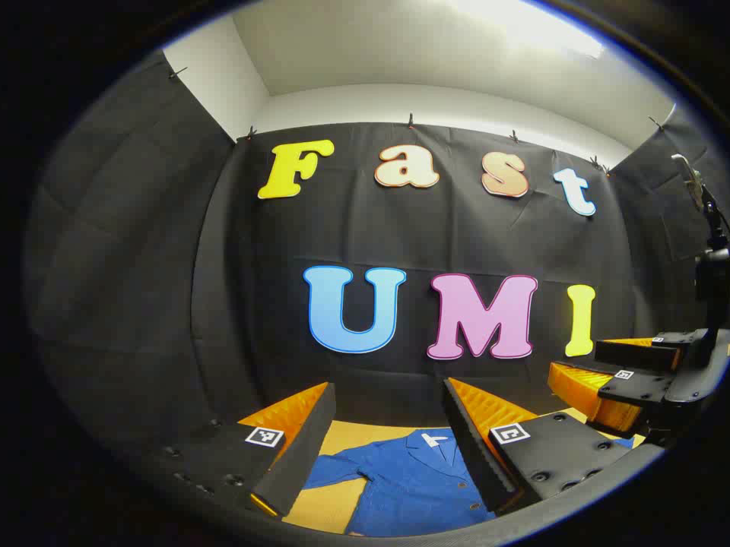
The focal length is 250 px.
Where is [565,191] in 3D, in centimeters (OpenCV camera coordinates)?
(91.4, -44.7, 77.3)

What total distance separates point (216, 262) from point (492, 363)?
1.088m

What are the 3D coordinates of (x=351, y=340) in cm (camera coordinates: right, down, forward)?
(-4.6, 24.8, 76.1)

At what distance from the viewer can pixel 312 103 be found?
3.686 feet

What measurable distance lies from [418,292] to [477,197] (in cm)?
47.0

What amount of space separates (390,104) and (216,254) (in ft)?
4.101

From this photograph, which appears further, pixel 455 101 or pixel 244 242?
pixel 455 101

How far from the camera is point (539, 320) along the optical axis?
68.7 centimetres

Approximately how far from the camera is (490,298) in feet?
2.404

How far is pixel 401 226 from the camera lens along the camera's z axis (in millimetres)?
806

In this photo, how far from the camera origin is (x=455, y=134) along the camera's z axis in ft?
2.891

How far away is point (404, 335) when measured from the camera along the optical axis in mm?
750

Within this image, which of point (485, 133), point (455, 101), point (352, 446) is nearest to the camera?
point (352, 446)

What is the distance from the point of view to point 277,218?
0.854 meters

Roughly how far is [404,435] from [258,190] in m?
1.203

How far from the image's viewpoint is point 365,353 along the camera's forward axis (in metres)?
0.755

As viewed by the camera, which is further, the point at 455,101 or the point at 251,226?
the point at 455,101

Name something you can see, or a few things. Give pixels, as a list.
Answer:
- pole (710, 258)
- blue buttoned garment (407, 482)
- tan table (325, 510)
